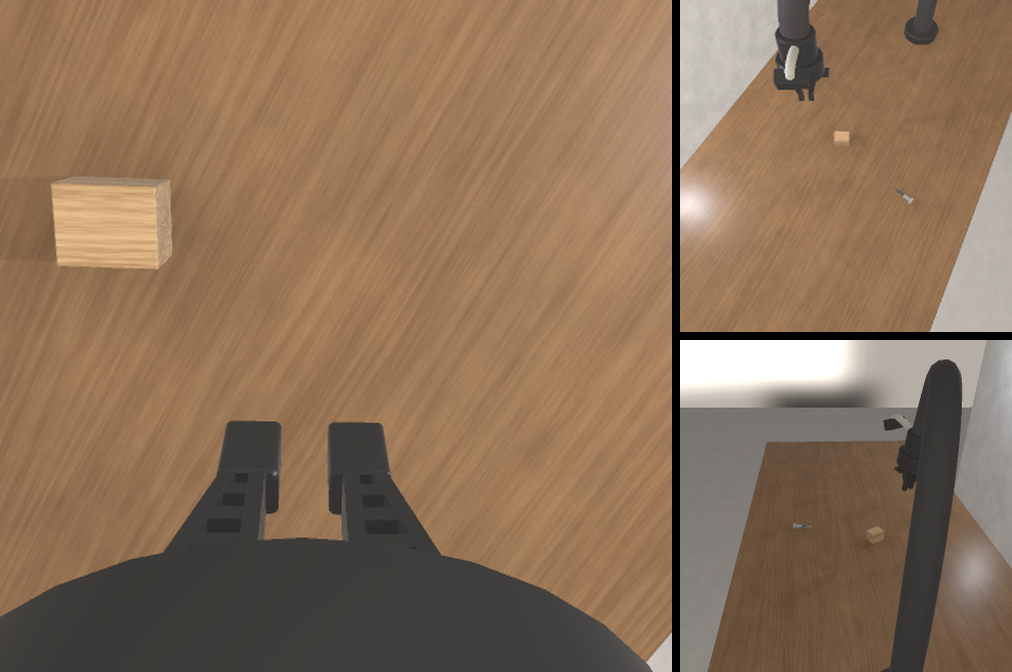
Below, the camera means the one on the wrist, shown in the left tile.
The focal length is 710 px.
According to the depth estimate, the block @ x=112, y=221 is 0.227 meters from the camera.
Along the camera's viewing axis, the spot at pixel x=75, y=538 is 0.291 meters out.
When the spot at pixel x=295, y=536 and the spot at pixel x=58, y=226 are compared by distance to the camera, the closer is the spot at pixel x=58, y=226.
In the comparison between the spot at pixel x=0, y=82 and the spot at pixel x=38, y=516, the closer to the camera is the spot at pixel x=0, y=82.
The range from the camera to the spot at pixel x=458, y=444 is 0.285 meters.
